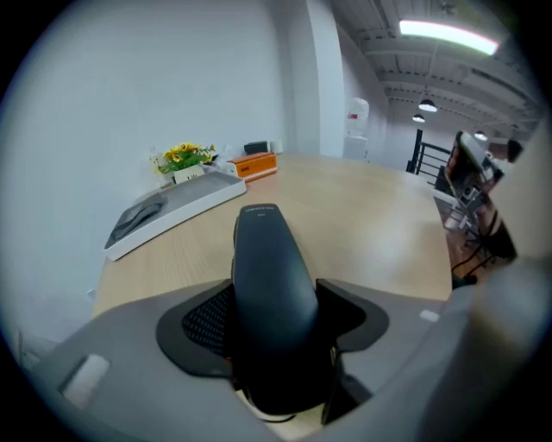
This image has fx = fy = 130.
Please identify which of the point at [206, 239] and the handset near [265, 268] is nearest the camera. The handset near [265, 268]
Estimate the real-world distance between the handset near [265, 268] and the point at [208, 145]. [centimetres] 89.9cm
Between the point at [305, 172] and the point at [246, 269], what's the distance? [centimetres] 41.8cm
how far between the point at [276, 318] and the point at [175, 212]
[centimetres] 27.2cm
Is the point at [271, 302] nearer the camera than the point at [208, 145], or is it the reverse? The point at [271, 302]
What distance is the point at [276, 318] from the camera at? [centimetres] 7.6cm
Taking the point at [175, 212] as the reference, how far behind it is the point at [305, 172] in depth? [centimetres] 21.1cm
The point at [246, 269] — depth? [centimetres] 10.3cm
